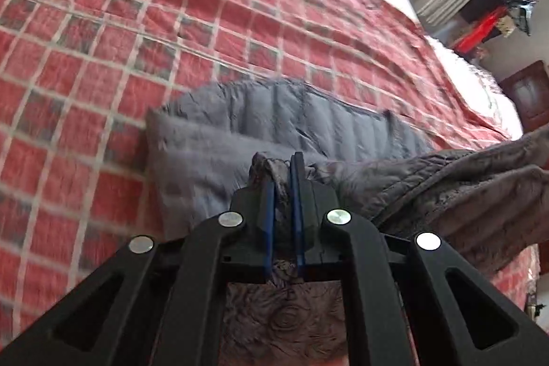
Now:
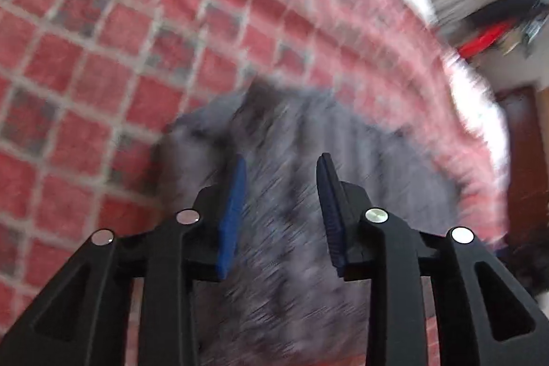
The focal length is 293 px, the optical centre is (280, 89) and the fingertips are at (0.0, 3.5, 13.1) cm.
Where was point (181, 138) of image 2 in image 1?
[165, 122]
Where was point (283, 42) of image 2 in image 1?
[253, 43]
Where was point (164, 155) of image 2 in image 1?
[151, 136]
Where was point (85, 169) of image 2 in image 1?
[85, 150]
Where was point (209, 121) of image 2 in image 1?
[188, 107]
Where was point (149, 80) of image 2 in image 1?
[136, 79]
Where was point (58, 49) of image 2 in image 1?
[63, 63]
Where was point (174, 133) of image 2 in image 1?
[160, 118]
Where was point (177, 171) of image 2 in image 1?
[164, 150]
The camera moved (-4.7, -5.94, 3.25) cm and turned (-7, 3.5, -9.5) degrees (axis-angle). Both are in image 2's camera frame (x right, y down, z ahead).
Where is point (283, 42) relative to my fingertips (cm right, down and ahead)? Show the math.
Match in image 1: (253, 43)
Lens distortion: small
With the camera's turn undone = (253, 43) rotated by (7, -3.5, 9.5) degrees = (245, 0)
Disparity in y = 0 − 42 = -42 px
Pixels from centre = 0 − 89 = -89 px
Depth = (focal length × move down − pixels from centre × move ahead) / disparity = (293 × (-5.94) − (-89) × 3.25) / (-42) = (-1740.42 − (-289.25)) / (-42) = -1451.17 / (-42) = 34.6 cm
Right of the camera = (x − centre x) × depth / focal length = (283 − 280) × 34.6 / 293 = 0.4 cm
Down from the camera = (y − centre y) × depth / focal length = (42 − 89) × 34.6 / 293 = -5.6 cm
From the fingertips = (right, down, depth) − fingertips = (0.4, -5.6, 34.6) − (0.0, 3.5, 13.1) = (0.4, -9.1, 21.5) cm
Between the fingers? no
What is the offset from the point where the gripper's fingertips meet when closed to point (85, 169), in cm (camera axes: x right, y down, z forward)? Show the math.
Match in image 1: (85, 150)
Lens distortion: too large to triangulate
Depth ≈ 17.1 cm
Right of the camera ≈ -14.1 cm
Down from the camera ≈ 5.8 cm
From the fingertips = (right, down, depth) − fingertips = (-14.1, 5.8, 17.1) − (0.0, 3.5, 13.1) = (-14.1, 2.3, 4.0) cm
Between the fingers? no
